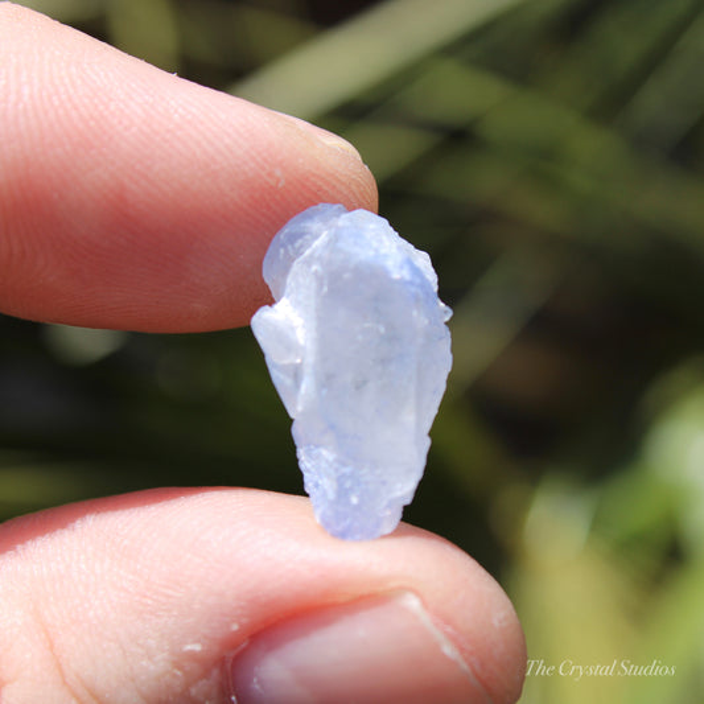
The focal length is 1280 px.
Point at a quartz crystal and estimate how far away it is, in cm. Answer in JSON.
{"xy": [355, 362], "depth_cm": 8.5}
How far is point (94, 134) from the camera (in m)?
0.10
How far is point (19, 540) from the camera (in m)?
0.09
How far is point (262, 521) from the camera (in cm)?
8.5
